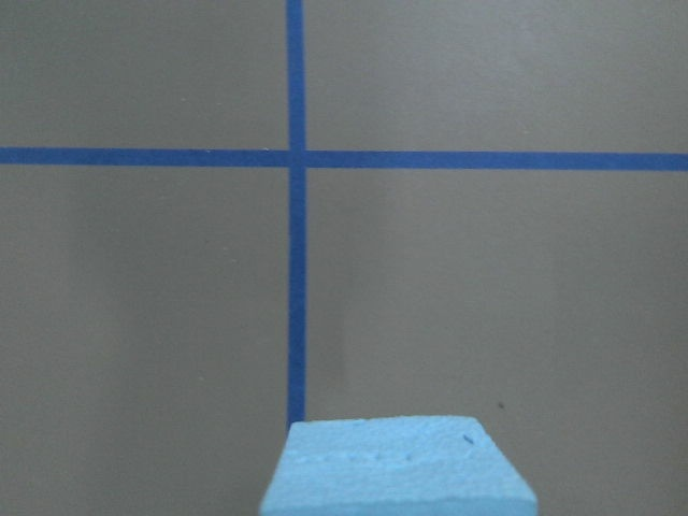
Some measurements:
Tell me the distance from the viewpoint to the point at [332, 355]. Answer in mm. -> 271
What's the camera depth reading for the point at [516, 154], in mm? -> 276
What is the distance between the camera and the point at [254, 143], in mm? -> 280
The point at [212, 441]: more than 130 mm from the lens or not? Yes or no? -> yes
